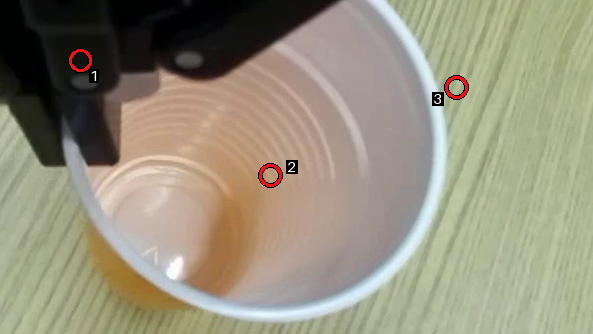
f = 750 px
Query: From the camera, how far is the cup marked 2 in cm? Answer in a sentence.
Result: Its depth is about 24.5cm.
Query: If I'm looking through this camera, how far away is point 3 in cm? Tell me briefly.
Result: Approximately 35.5cm.
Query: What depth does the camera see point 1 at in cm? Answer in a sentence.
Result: It's about 11.9cm away.
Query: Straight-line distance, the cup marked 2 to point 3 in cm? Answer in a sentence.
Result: It comes to 14.1cm.
